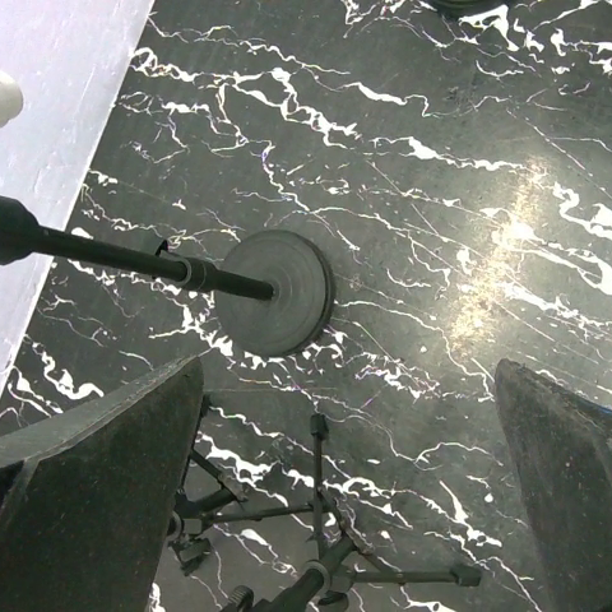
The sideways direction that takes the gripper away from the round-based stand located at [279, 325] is right.
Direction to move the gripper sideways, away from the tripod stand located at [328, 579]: right.
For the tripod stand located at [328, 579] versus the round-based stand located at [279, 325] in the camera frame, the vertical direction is down.
